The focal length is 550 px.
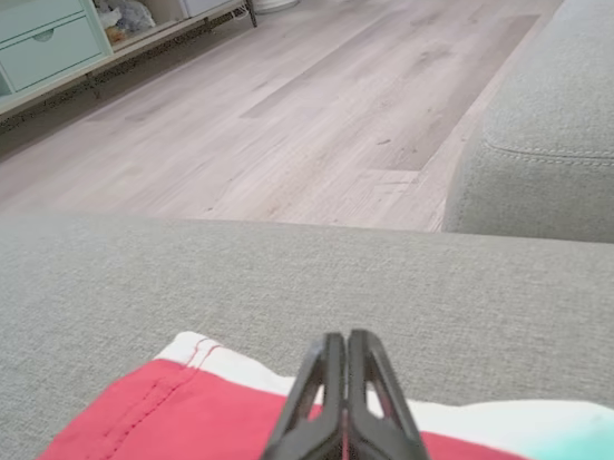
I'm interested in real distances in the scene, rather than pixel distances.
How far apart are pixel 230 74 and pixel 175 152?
2.401 ft

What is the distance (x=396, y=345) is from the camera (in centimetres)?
21.0

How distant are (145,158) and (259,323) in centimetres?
148.1

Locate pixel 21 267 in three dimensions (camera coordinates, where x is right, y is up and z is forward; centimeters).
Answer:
(-18.7, -2.6, 37.1)

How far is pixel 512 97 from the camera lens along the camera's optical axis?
1.662 feet

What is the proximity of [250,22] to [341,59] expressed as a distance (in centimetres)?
117.7

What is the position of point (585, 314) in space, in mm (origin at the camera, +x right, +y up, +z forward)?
(108, -32, 205)

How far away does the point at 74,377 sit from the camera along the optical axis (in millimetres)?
240

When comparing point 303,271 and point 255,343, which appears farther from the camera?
point 303,271

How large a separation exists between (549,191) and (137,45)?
7.142 feet

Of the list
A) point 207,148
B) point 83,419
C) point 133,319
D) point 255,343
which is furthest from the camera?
point 207,148

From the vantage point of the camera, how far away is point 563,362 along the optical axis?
0.18m

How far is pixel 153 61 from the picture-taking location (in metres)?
2.76

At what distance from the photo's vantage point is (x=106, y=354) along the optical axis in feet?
0.81

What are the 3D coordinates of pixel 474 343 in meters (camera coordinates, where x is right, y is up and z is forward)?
(0.064, -0.043, 0.202)

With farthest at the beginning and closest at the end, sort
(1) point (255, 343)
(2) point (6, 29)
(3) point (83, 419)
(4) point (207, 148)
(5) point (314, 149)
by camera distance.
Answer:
(2) point (6, 29), (4) point (207, 148), (5) point (314, 149), (1) point (255, 343), (3) point (83, 419)

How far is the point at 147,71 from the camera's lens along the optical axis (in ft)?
8.57

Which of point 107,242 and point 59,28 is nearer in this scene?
point 107,242

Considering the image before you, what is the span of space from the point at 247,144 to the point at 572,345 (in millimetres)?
1405

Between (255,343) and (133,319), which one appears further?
(133,319)

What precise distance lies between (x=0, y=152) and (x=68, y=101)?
1.581ft

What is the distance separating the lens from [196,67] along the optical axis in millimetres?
2480

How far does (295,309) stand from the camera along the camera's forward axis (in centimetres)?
25.0
